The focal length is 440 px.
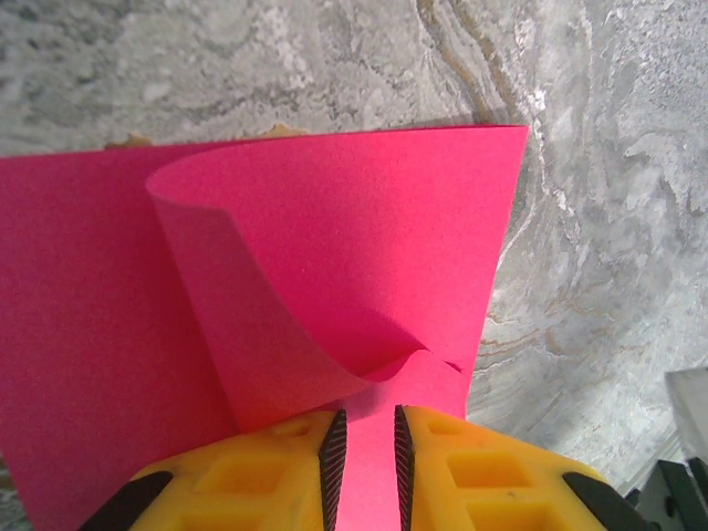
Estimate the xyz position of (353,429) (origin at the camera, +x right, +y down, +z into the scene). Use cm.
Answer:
(-0.1, 3.6, 9.4)

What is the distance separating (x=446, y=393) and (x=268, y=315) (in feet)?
0.206

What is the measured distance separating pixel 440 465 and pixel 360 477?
1.75 inches

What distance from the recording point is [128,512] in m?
0.053

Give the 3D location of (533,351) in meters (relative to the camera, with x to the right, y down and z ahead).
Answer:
(0.058, 0.028, 0.144)

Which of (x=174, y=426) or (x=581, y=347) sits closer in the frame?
(x=174, y=426)

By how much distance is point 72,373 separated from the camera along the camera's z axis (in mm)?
54

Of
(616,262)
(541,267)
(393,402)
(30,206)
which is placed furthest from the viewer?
(616,262)

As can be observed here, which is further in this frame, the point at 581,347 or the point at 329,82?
the point at 581,347

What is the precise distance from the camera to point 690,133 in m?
0.161

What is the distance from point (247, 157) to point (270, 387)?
0.039 metres

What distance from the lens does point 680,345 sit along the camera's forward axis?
305mm

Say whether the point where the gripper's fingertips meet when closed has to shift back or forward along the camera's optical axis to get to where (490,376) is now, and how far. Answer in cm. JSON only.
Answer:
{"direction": "forward", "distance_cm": 3.9}

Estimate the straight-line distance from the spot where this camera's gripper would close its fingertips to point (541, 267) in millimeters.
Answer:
70

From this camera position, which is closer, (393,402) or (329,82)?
(329,82)

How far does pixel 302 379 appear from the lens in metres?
0.079

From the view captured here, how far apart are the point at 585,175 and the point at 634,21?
1.52 inches

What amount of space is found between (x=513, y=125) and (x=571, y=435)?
0.595 ft

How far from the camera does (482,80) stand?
0.268 ft

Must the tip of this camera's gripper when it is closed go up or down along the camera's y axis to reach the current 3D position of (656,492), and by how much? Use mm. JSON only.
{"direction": "down", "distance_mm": 46}

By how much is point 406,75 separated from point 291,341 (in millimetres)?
48

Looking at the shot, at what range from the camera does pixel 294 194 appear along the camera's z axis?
2.49 inches

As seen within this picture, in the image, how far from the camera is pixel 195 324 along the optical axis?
0.062m

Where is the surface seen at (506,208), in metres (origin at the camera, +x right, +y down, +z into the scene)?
(0.033, -0.013, 0.098)

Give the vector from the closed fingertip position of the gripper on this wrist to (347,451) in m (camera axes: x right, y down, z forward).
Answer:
(-0.004, 0.006, 0.003)

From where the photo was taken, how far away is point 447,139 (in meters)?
0.078

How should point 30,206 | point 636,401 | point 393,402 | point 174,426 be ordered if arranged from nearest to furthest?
point 30,206, point 174,426, point 393,402, point 636,401
